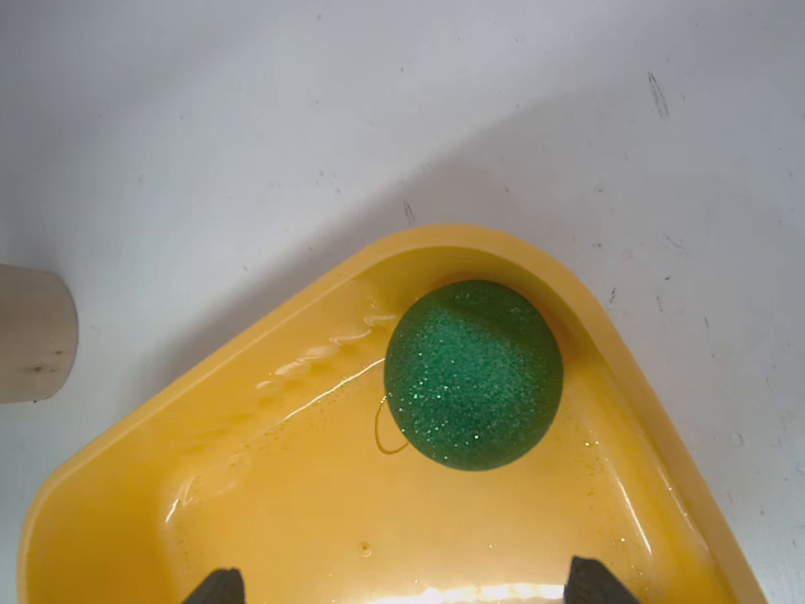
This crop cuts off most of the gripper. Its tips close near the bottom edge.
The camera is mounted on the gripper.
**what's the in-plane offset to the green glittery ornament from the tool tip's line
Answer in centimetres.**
right: 3.1, up: 1.7

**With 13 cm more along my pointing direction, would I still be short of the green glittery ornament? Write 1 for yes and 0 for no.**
0

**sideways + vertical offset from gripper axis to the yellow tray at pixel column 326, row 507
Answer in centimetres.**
left: 1.9, down: 6.8

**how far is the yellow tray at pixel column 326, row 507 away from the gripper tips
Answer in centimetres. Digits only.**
11.1

